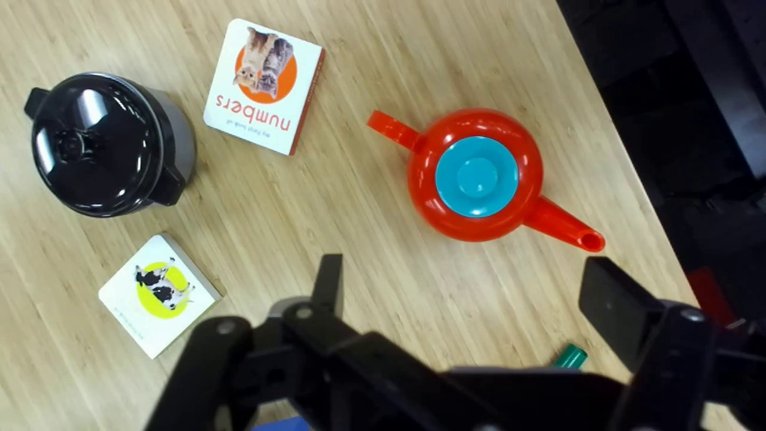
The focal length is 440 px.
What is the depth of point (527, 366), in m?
0.421
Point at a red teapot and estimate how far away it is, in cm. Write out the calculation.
Location: (474, 168)
Edges: (481, 241), (492, 110)
Span in pixels = √((492 − 481)² + (241 − 110)²) = 131 px
Physical span ≈ 9.6 cm
Depth = focal length × physical span / span in pixels = 440 × 9.6 / 131 = 32.2 cm
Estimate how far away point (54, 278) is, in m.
0.480
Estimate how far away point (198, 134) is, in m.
0.434
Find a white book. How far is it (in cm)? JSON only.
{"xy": [158, 294], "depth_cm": 44.9}
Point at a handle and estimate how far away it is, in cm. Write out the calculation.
Location: (381, 121)
Edges: (370, 116), (419, 144)
Span in pixels = √((419 − 370)² + (144 − 116)²) = 56 px
Physical span ≈ 4.2 cm
Depth = focal length × physical span / span in pixels = 440 × 4.2 / 56 = 33.0 cm
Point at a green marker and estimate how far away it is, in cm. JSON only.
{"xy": [573, 357], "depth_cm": 38.4}
